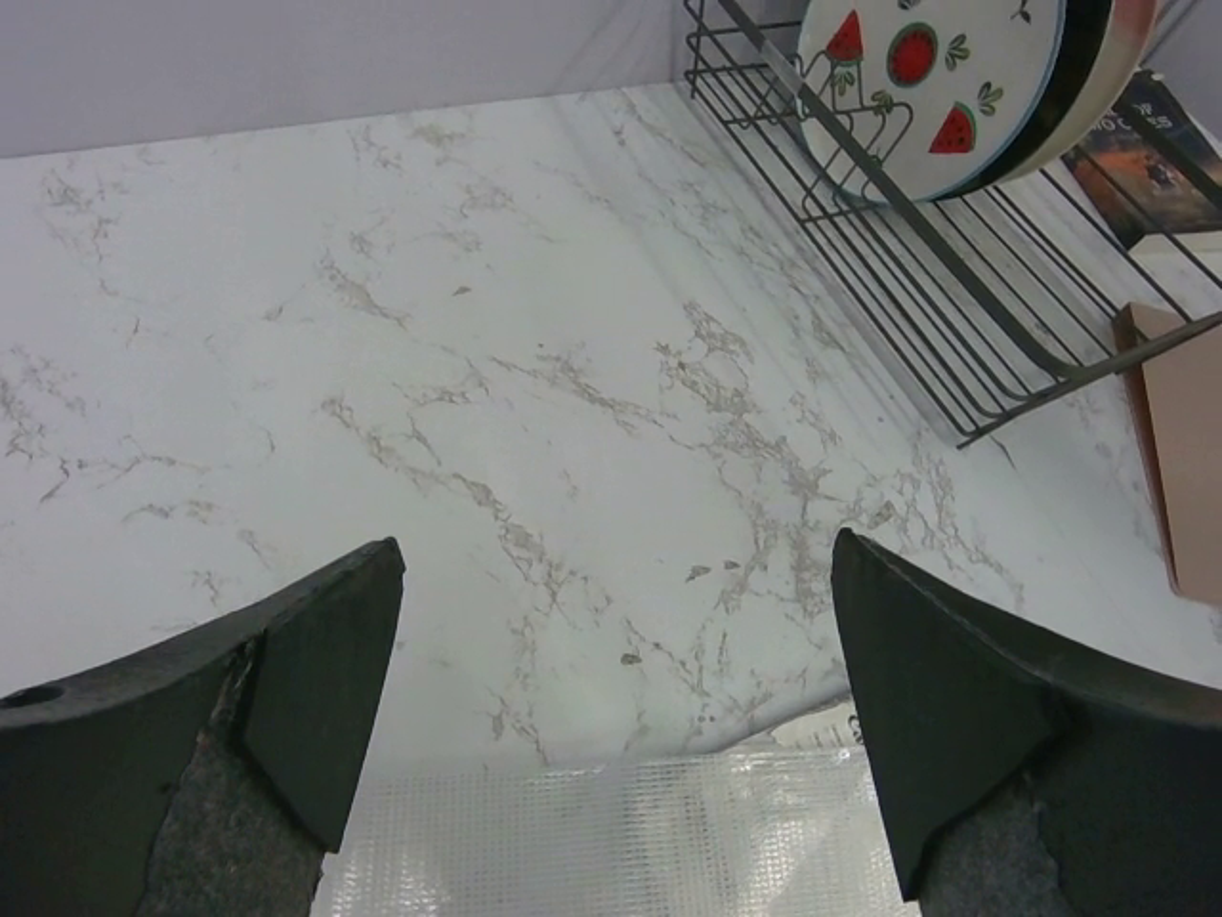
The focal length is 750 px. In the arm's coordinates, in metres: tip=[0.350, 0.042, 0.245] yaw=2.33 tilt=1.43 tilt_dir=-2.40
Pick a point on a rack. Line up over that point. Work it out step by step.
Rack: at (986, 304)
Going straight down, the gripper lands at: (541, 758)
Gap right in the picture ~ 0.225 m
Gap up in the picture ~ 0.224 m
Picture right, in the arm's axes = (cos(yaw), sin(yaw)) = (cos(2.33), sin(2.33)) = (-0.688, 0.725)
Picture up, in the arm's axes = (-sin(yaw), cos(yaw)) = (-0.725, -0.688)
Move = gap right * picture right + gap up * picture up = 0.225 * (-0.688, 0.725) + 0.224 * (-0.725, -0.688) = (-0.317, 0.009) m
Target = tip + move = (0.350, 0.042) + (-0.317, 0.009) = (0.033, 0.051) m
Distance to move = sqrt((-0.317)**2 + 0.009**2) = 0.317 m
Lined up before moving (within 0.02 m)? 0.317 >= 0.02, so no
